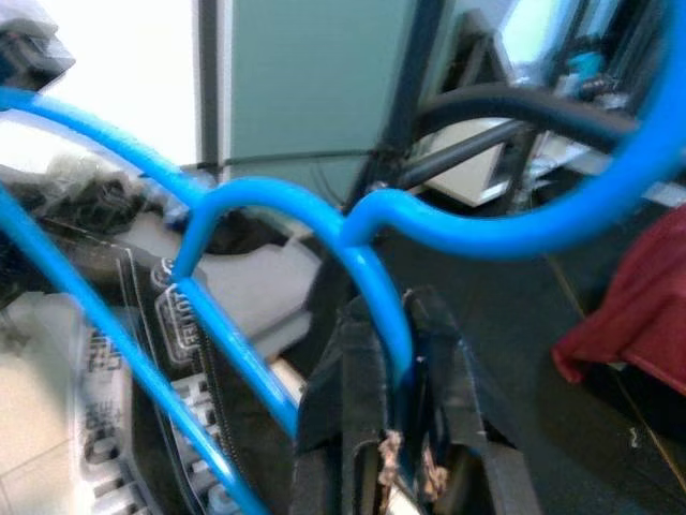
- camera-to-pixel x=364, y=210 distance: 7.7 cm
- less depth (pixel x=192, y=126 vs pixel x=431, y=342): pixel x=431, y=342
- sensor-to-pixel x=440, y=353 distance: 7.8 cm
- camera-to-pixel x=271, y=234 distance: 96.3 cm
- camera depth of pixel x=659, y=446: 102.2 cm
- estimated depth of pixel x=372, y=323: 8.0 cm
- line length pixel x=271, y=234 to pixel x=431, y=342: 90.2 cm
